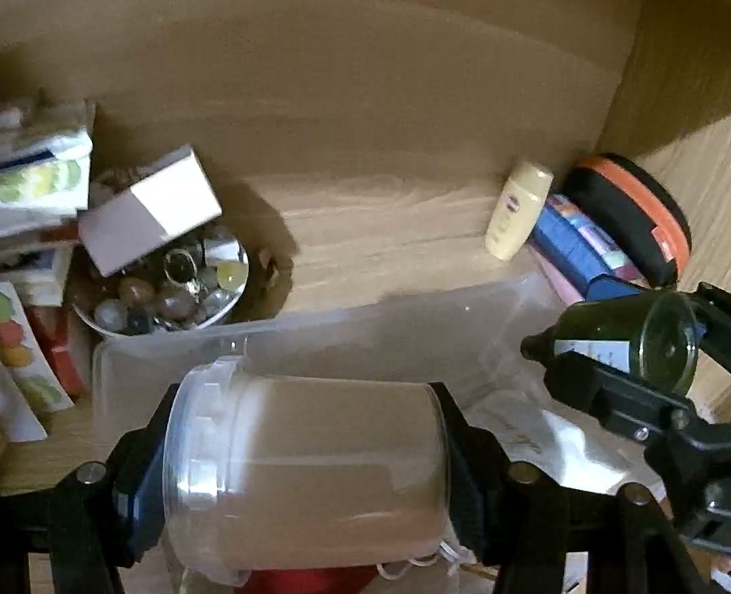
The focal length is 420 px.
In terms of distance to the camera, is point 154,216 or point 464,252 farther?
point 464,252

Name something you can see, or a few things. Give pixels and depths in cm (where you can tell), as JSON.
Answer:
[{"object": "clear bin", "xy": [343, 321]}, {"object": "translucent jar", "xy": [310, 473], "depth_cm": 8.2}]

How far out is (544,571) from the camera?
0.053m

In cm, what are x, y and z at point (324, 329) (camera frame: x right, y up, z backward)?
(-1.9, -1.6, -19.8)

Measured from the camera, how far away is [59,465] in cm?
16.6

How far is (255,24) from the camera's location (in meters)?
0.197

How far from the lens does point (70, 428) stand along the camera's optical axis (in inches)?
7.18

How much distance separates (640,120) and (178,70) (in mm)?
445

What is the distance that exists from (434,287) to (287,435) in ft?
0.910

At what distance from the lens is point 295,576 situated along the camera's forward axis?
0.151 m

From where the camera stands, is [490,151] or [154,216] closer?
[154,216]

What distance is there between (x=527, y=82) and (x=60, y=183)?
1.170ft

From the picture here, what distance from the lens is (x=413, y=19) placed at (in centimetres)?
23.6

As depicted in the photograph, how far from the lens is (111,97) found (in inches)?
7.25

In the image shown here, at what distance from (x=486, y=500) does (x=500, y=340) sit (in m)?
0.228

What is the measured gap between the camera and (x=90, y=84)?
0.172m

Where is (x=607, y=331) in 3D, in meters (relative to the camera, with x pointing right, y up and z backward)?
(0.088, -0.013, -0.133)

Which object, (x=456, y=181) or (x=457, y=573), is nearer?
(x=457, y=573)
